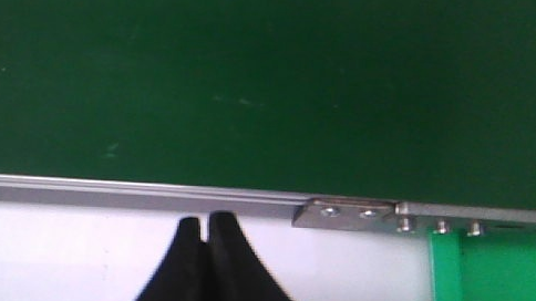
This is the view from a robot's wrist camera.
(1) What's the z-distance of the green tray at (496, 282) from the camera? Round it.
Solution: 11 in
(2) How far above or below the gripper's pointing line is the green tray at (496, 282) in the wrist camera image? Round it.
Solution: Down 4 in
(3) do i go right to grab the green tray at (496, 282)?
Solution: Yes
